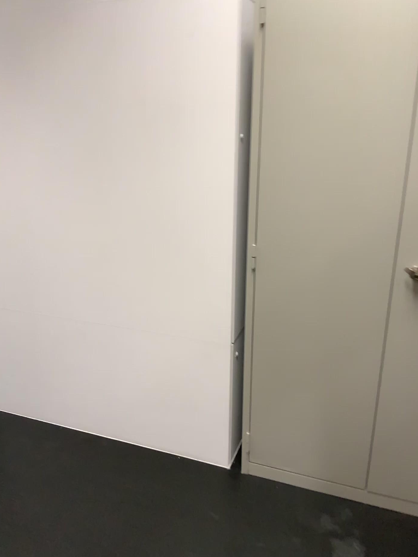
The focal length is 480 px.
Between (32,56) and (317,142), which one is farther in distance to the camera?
(32,56)

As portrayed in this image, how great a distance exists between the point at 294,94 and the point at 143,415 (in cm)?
148

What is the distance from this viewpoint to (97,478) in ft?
6.54

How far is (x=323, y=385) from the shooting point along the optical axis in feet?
5.91

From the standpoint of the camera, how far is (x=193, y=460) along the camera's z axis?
6.95 feet

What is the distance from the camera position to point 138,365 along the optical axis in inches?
82.3

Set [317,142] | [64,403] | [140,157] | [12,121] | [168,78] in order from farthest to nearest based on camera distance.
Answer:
[64,403] → [12,121] → [140,157] → [168,78] → [317,142]

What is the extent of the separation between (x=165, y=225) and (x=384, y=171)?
2.65 feet

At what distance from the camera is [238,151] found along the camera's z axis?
1.66 meters

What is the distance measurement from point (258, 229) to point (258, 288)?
8.7 inches

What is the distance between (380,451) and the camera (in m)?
1.80

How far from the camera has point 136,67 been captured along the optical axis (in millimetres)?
1691

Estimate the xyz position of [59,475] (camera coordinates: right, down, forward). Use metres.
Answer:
(-0.62, 0.82, 2.00)

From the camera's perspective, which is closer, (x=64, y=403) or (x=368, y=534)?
(x=368, y=534)

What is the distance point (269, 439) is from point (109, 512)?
677 millimetres

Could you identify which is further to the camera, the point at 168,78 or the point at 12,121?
the point at 12,121

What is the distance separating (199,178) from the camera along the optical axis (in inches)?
68.5

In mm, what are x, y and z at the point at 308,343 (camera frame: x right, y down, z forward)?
(366, 238, 1772)

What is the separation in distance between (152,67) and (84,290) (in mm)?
953

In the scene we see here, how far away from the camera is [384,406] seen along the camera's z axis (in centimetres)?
174

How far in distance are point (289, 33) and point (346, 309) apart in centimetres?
92

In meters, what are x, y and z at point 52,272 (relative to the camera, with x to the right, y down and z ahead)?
(-0.69, -0.02, 2.10)

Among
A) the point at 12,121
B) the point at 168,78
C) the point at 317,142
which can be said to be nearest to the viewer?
the point at 317,142
